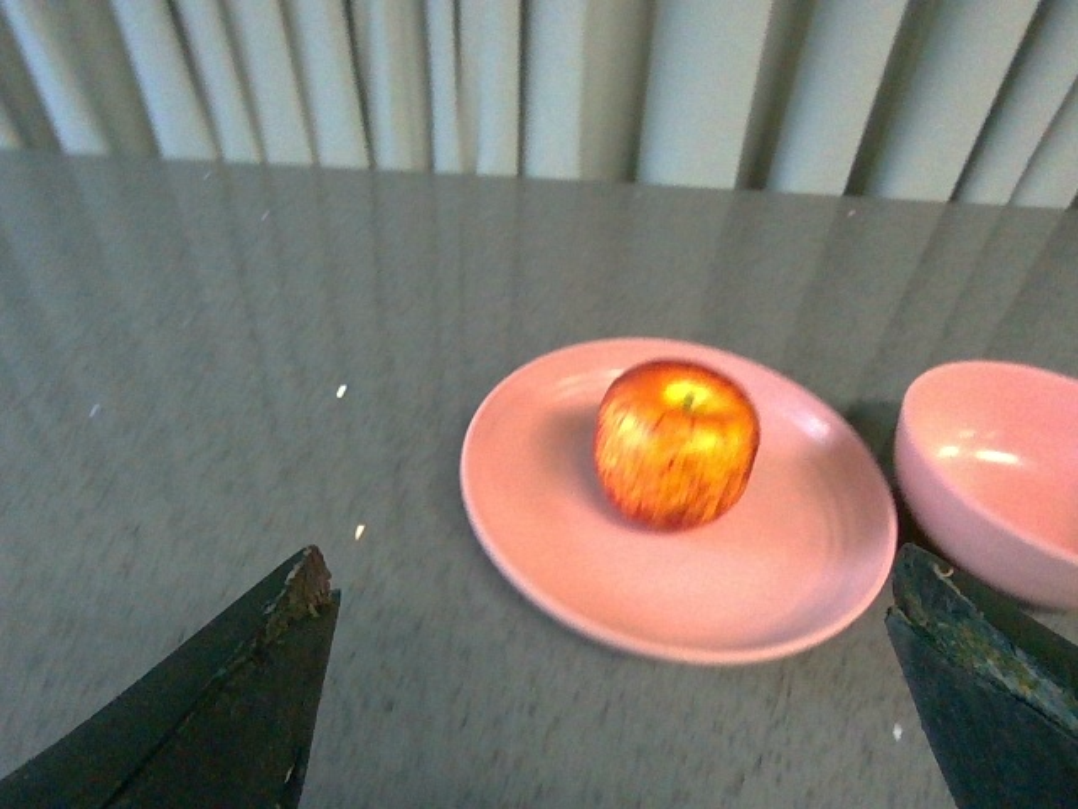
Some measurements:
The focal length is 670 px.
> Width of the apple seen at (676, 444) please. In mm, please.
64 millimeters.
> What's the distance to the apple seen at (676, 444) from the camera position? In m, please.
0.263 meters.
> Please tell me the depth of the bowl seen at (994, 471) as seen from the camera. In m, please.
0.344 meters.
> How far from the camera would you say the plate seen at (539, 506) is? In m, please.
0.313 meters.
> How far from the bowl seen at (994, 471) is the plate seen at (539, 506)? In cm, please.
23.7 centimeters.
